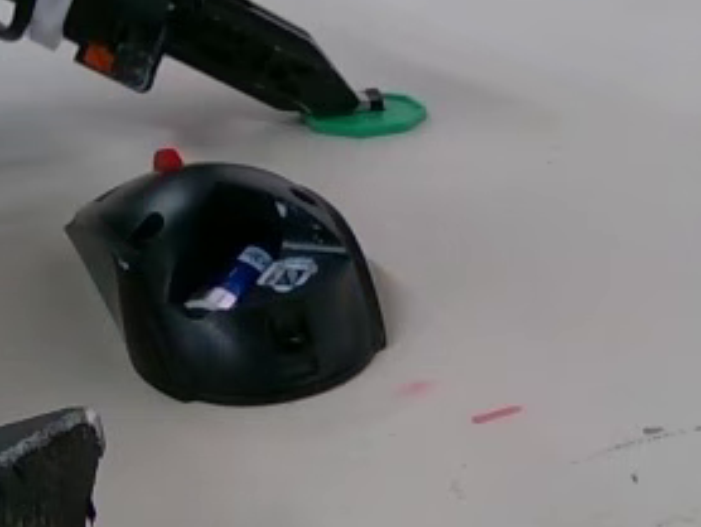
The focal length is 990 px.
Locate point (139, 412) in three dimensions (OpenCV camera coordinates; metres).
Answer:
(-0.049, 0.035, 0.229)

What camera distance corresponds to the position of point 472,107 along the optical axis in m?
0.430

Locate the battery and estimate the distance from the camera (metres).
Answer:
(245, 268), 0.230 metres

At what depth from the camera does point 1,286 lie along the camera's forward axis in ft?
0.943

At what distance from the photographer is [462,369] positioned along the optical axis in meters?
0.237

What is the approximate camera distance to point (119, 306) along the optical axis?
9.92 inches

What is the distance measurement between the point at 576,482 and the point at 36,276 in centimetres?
17.5

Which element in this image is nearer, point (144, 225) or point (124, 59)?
point (144, 225)

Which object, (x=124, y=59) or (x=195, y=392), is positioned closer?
(x=195, y=392)

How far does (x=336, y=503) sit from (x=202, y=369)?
0.156 feet

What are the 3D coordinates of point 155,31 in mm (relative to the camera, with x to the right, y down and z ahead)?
(-67, -79, 350)

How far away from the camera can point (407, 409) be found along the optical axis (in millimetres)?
222

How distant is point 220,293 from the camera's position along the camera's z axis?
8.81 inches

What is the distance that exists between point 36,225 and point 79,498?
0.800 feet

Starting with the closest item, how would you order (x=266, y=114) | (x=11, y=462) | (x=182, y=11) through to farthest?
(x=11, y=462), (x=182, y=11), (x=266, y=114)

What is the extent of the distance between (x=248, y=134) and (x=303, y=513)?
0.237m

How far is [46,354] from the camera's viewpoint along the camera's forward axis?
0.254 meters

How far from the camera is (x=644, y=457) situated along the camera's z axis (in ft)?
0.655
